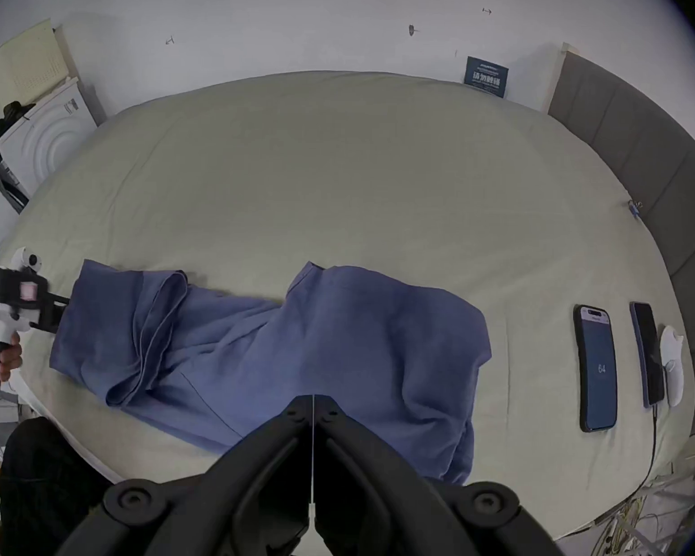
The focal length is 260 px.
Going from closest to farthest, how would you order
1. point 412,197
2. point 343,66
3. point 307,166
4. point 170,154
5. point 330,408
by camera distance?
1. point 330,408
2. point 412,197
3. point 307,166
4. point 170,154
5. point 343,66

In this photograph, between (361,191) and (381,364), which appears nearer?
(381,364)

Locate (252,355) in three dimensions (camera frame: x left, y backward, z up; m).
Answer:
(0.074, -0.186, -0.061)

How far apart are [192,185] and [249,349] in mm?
298

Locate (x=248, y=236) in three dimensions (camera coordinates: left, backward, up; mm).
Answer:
(113, -276, 49)

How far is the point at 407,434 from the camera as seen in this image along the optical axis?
0.472 ft

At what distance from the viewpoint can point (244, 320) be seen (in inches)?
8.04

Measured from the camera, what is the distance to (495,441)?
17.0 cm

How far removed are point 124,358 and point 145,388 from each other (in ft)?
0.137

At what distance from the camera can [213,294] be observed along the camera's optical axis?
22.3 centimetres

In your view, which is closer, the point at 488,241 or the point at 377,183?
the point at 488,241

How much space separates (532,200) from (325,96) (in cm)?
52.1

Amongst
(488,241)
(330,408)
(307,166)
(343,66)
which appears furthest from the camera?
(343,66)

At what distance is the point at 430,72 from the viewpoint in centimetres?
74.5

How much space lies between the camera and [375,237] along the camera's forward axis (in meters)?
0.278

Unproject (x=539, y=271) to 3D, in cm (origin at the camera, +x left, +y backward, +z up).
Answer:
(-23.8, -26.0, 1.0)

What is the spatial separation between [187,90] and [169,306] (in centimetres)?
120.0

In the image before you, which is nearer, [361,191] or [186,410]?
[186,410]

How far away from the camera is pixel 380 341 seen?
17.6 centimetres

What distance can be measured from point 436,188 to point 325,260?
0.634ft

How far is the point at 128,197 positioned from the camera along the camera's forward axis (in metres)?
0.327

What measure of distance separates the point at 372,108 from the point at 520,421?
594 mm

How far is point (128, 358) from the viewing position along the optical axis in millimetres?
175
